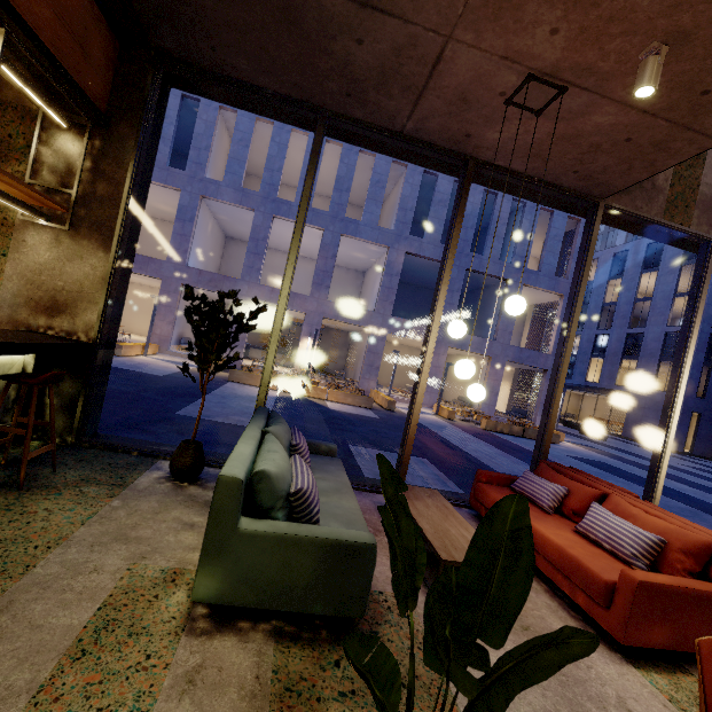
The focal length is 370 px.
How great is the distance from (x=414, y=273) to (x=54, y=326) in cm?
2457

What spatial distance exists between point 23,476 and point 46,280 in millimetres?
2247

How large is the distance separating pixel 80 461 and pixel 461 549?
12.7 feet

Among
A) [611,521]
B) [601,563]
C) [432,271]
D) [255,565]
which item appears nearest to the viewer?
[255,565]

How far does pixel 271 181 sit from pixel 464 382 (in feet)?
59.1

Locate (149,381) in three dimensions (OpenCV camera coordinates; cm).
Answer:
(-638, 78, 1127)

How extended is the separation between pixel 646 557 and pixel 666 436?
341cm

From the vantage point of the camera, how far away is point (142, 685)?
1673 mm

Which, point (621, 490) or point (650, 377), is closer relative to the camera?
point (621, 490)

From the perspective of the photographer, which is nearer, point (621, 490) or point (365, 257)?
point (621, 490)

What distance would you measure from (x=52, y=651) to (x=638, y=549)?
4070 mm

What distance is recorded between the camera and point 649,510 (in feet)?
11.6

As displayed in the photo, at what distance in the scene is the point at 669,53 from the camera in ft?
9.78

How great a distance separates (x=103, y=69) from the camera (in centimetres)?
397

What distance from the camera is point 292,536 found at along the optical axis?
2184mm

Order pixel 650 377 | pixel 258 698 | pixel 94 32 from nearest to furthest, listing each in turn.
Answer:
pixel 258 698, pixel 94 32, pixel 650 377

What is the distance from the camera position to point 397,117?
14.5 feet

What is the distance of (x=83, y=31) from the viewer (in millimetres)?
3558

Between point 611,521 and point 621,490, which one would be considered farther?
point 621,490

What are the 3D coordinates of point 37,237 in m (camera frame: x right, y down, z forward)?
(-3.55, -1.31, 4.07)

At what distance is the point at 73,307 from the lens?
416cm

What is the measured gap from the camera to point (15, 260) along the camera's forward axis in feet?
13.3

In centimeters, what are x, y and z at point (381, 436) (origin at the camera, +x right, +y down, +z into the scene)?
(73, 235, 1070)
